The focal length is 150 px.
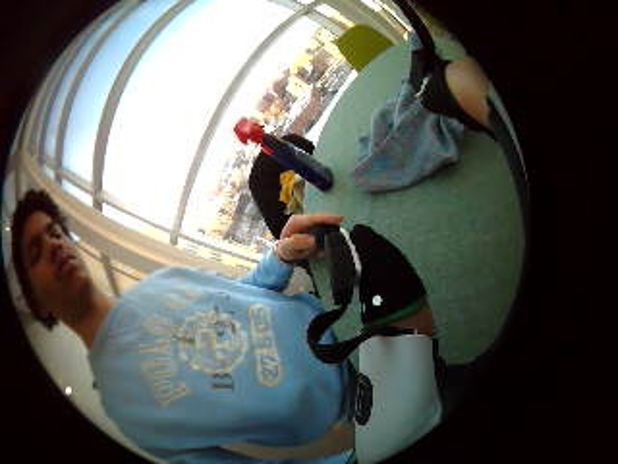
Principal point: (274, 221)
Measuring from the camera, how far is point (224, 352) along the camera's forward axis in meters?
0.174

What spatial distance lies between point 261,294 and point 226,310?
3.97 inches

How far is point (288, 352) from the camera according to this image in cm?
19.5

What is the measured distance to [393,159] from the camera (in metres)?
0.176

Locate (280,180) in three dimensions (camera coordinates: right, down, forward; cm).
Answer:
(3.5, -20.6, 73.4)

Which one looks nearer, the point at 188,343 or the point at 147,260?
the point at 188,343

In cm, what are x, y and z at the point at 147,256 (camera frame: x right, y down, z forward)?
(-110.2, 30.0, 103.6)

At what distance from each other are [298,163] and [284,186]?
374 mm

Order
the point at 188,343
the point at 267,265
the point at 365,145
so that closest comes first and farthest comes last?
the point at 188,343, the point at 365,145, the point at 267,265

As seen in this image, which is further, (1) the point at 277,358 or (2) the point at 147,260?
(2) the point at 147,260

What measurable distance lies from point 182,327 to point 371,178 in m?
0.396

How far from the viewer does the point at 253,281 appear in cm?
41.5

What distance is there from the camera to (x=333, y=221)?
0.272 m

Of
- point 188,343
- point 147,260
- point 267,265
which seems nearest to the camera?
point 188,343

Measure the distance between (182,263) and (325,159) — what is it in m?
1.573

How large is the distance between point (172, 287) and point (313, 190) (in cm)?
41.8

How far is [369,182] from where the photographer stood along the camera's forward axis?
0.211 metres

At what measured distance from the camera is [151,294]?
230 millimetres

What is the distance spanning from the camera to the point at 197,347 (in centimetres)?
16.9

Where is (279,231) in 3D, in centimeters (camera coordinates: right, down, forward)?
(2.3, 4.2, 68.2)

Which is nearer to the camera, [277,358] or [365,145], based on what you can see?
[277,358]

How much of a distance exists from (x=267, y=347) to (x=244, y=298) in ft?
0.392

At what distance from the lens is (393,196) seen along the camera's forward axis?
0.188 metres
